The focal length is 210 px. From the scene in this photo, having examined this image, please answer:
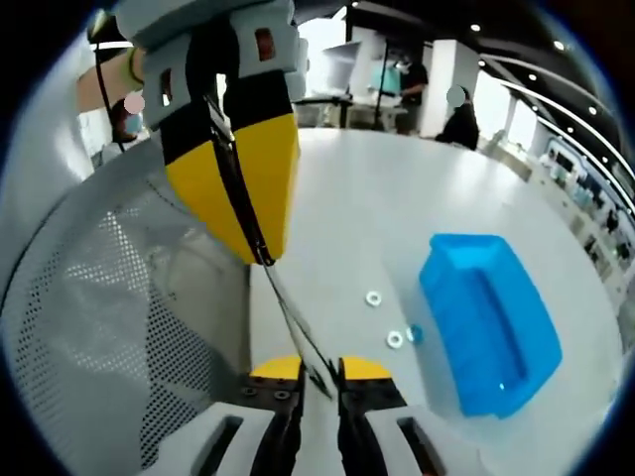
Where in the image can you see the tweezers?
[290, 312]

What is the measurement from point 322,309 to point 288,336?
0.039 metres

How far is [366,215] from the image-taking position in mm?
278

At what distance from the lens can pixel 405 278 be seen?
0.207m

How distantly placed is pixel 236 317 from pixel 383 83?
77.94 inches

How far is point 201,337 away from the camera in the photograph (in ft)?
0.482

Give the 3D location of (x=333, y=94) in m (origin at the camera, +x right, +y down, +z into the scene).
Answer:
(0.050, -0.577, 0.605)

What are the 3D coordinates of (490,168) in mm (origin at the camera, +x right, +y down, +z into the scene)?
(690, -344, 588)

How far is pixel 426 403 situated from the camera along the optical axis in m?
0.120

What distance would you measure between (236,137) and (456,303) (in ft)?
0.587

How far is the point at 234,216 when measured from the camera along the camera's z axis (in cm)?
6.3

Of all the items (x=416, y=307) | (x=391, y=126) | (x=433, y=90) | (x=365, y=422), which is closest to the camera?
(x=365, y=422)

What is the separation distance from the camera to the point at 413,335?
0.532ft

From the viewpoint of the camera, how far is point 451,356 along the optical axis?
0.139 metres

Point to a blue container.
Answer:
(486, 321)

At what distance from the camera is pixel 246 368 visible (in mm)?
146

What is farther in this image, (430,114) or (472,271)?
(430,114)

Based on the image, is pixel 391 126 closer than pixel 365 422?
No

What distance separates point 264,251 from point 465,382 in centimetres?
17.6
